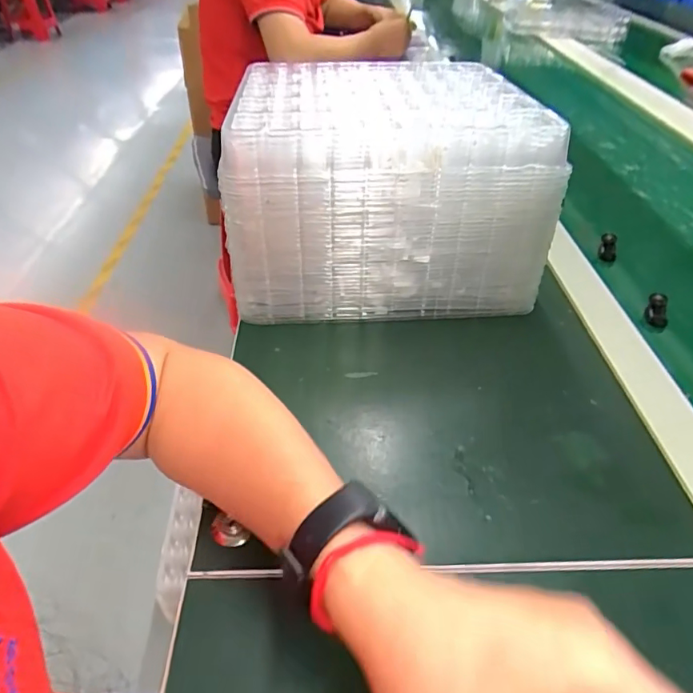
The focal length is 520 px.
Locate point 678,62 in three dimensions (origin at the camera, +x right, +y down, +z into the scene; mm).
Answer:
(839, -718, 1311)

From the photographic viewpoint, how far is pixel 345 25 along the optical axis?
1437 mm

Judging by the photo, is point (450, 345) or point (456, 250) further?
point (450, 345)

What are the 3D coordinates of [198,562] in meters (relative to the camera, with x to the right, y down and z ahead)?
(-0.082, 0.120, 0.287)

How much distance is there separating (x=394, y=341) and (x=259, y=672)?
0.28 metres

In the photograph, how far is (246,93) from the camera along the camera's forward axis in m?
0.44

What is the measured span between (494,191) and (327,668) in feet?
1.09

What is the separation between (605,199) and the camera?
748 millimetres

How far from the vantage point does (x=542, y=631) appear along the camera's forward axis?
16.9 cm

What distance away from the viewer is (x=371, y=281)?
427 mm

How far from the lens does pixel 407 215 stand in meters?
0.40

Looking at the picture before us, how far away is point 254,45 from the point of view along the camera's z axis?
0.95m

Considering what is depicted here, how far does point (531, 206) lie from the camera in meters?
0.41

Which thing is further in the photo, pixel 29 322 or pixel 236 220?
pixel 236 220

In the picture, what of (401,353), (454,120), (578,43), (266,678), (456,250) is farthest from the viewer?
(578,43)

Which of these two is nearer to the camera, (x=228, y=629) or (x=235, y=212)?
(x=228, y=629)

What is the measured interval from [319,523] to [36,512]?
14.5cm

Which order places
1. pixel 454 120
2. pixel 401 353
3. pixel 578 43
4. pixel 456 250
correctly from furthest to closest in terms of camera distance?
pixel 578 43, pixel 401 353, pixel 456 250, pixel 454 120

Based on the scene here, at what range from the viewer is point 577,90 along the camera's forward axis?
3.485ft

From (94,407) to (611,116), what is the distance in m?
1.03

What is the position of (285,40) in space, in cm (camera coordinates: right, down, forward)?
(-12.9, -64.4, 108.9)

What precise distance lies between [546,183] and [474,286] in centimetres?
9.7

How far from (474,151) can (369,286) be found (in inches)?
5.10
